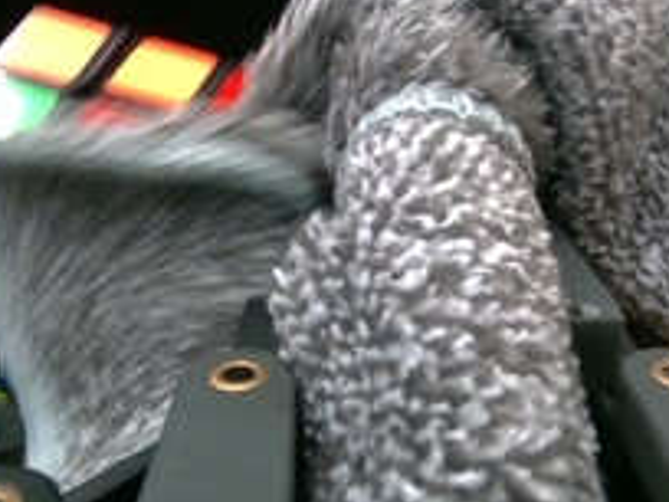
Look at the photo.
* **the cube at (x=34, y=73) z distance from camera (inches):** 5
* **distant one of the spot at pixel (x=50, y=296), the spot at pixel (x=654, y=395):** spot at pixel (x=50, y=296)
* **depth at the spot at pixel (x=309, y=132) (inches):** 4
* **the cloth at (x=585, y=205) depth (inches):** 4
